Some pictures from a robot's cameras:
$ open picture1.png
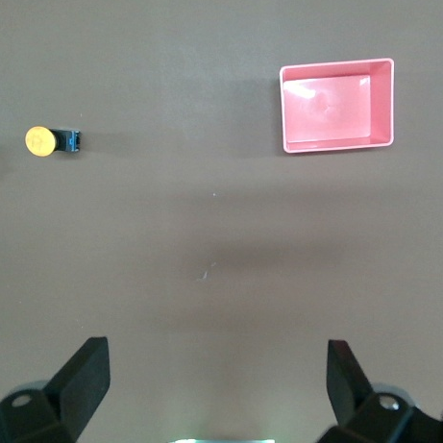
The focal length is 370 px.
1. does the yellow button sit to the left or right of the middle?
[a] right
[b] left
[b] left
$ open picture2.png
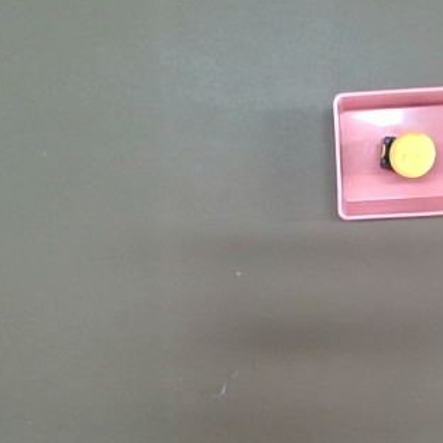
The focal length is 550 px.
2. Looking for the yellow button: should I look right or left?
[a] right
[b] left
[a] right
